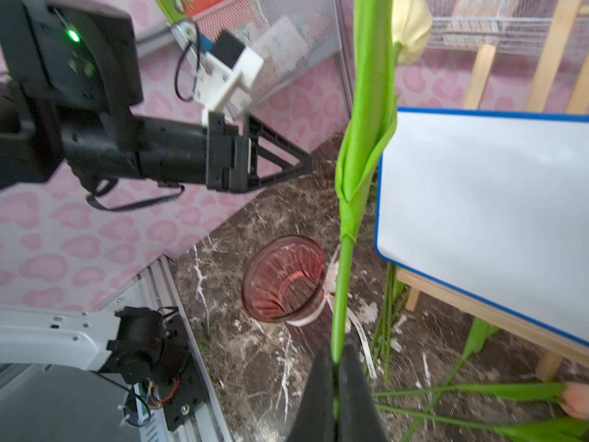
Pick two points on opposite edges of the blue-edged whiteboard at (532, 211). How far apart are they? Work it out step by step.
Physical size ≈ 21.5 cm
Edge pixels: (528, 319), (537, 114)
Apparent size = √((537 − 528)² + (319 − 114)²) = 205 px
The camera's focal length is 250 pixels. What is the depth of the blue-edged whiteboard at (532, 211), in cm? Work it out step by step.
Distance from the camera = focal length × physical size / apparent size = 250 × 21.5 / 205 = 26.2 cm
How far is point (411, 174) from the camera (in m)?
0.316
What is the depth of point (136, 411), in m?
0.434
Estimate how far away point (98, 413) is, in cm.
45.4
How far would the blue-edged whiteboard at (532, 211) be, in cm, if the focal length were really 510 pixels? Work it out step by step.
Distance from the camera = focal length × physical size / apparent size = 510 × 21.5 / 205 = 53.5 cm
